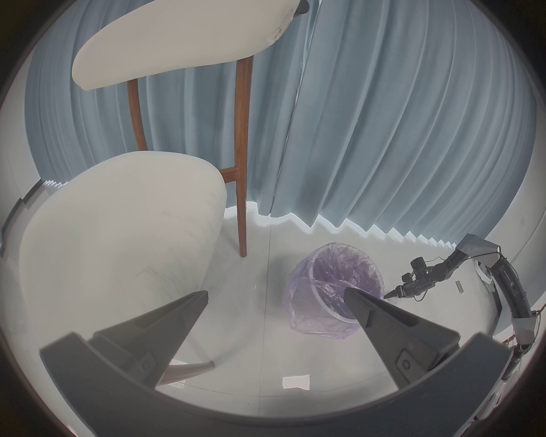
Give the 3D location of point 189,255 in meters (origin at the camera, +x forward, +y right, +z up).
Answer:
(0.120, -0.075, -0.033)

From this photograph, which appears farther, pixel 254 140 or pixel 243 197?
pixel 254 140

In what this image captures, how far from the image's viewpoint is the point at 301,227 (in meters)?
0.80

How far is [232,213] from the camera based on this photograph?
0.77 meters

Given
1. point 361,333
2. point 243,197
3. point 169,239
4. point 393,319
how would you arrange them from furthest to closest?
point 361,333 > point 243,197 > point 169,239 > point 393,319

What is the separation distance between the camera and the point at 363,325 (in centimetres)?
6.3

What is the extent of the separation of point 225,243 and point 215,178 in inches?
18.43

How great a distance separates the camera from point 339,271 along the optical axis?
1.418ft

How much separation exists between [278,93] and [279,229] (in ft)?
1.94

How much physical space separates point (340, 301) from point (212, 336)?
40.3cm

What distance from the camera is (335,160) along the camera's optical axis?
1.697 feet

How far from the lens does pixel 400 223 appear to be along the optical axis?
0.84m

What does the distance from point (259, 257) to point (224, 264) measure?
0.15m

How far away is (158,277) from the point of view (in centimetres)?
9.2

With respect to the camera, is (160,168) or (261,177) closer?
(160,168)

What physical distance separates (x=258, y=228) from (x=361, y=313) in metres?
0.68

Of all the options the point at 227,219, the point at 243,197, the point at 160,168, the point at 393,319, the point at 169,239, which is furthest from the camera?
the point at 227,219

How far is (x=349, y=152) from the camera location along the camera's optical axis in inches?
23.16

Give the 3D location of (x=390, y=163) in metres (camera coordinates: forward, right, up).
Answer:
(0.573, 0.572, 0.271)

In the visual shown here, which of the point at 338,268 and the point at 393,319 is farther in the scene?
the point at 338,268

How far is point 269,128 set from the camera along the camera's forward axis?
51.1 centimetres

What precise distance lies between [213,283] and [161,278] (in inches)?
18.45

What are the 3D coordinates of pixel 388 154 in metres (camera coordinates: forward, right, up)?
(0.564, 0.558, 0.312)
